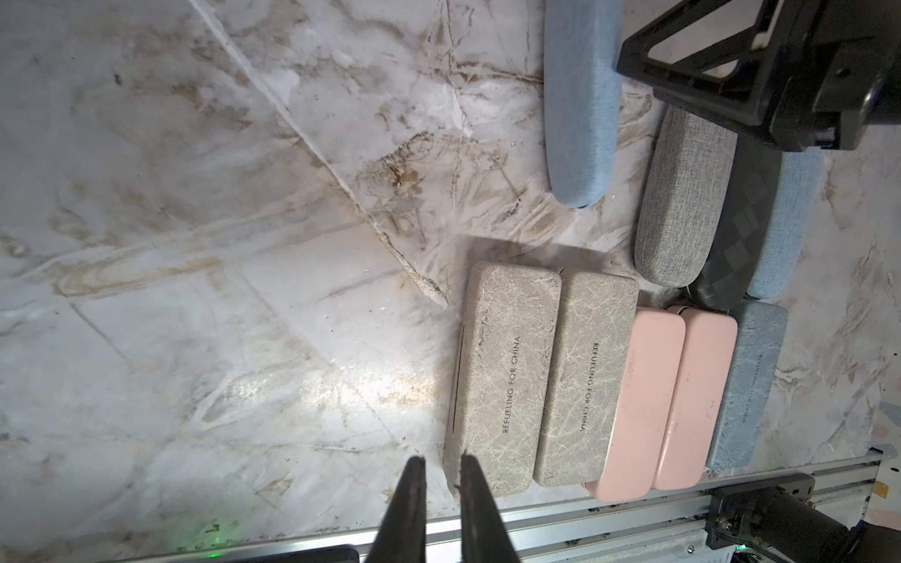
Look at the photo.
How far is the grey fabric case at (696,147) from the fingertips, broken down into sideways, up-down and forward-back? -> Right by 0.195 meters, up by 0.072 meters and forward by 0.203 meters.
